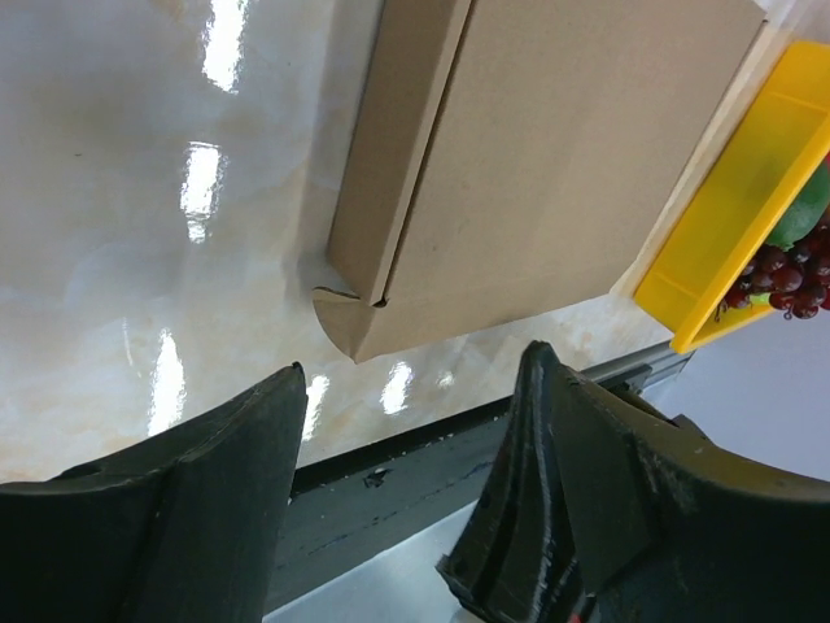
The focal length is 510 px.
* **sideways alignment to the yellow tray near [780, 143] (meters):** right 0.249
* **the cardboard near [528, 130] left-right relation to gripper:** right
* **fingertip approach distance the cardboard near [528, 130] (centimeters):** 7.4
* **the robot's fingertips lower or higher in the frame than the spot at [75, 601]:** higher
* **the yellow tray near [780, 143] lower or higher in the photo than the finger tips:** higher
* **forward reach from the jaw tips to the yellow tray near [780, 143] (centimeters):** 24.0
